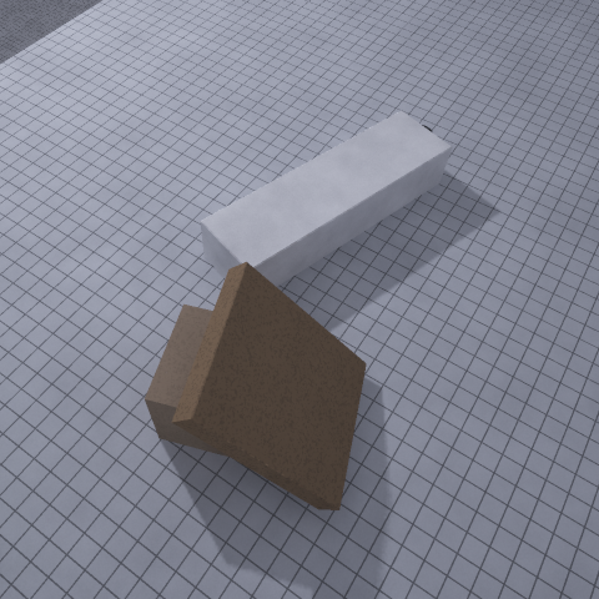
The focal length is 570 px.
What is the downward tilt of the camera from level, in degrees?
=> 56 deg.
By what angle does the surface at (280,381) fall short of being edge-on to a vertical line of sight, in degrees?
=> 45 deg.
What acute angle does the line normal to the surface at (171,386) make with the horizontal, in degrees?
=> 90 deg.
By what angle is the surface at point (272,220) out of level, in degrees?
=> 0 deg.
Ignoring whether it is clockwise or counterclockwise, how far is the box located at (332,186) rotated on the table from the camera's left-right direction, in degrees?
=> 40 deg.
